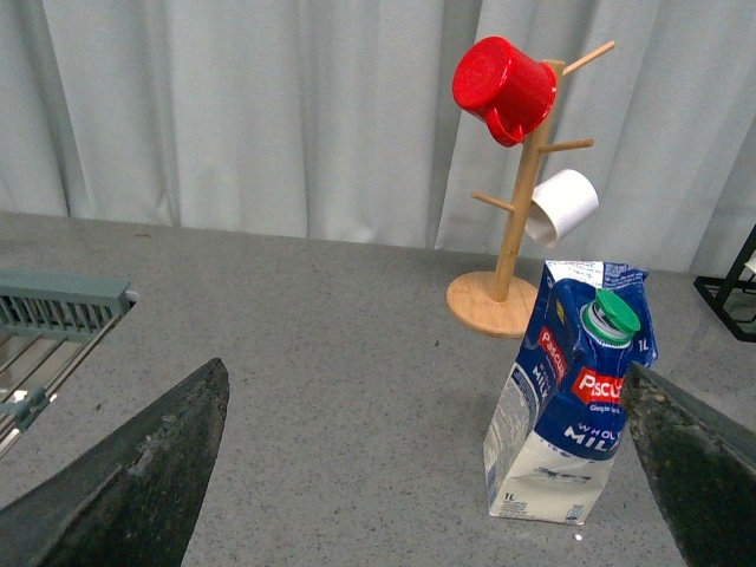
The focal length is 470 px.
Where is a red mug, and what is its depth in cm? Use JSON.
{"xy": [501, 84], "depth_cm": 40.0}
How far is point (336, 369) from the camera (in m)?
0.496
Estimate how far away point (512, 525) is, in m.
0.365
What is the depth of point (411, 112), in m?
0.613
